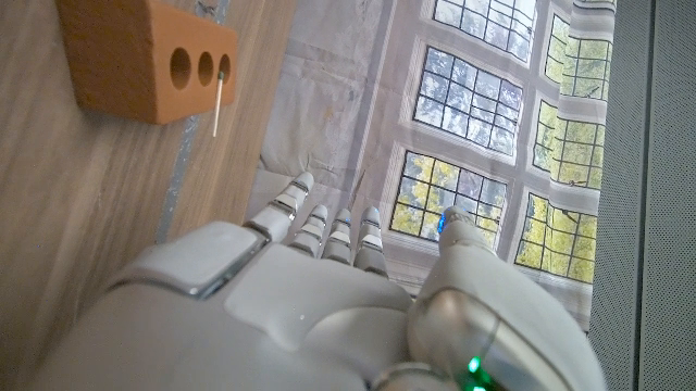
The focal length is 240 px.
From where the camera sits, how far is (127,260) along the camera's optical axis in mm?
183

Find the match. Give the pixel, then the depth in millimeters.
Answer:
(218,105), 185 millimeters

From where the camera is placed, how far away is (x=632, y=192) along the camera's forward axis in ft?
3.598

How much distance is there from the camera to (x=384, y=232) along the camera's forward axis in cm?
50.9

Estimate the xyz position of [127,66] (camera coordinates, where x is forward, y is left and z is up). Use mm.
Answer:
(118, 109, 61)

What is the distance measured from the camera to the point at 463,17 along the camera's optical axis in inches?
22.54

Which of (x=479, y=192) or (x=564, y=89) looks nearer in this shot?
(x=479, y=192)

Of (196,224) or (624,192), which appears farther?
(624,192)

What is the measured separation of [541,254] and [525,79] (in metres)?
0.405

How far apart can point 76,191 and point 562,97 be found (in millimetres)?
960

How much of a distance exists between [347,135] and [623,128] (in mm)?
1477

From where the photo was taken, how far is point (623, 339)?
3.367 feet

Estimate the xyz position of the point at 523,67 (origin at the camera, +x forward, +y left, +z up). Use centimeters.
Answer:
(60.8, -42.8, 31.4)

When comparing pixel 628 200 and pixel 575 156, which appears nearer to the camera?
pixel 575 156

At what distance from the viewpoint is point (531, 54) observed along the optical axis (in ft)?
2.026

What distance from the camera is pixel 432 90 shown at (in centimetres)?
54.4

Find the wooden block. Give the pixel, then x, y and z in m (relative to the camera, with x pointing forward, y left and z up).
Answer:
(147, 60), at (0.117, 0.099, 0.064)

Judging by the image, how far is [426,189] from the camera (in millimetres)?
529
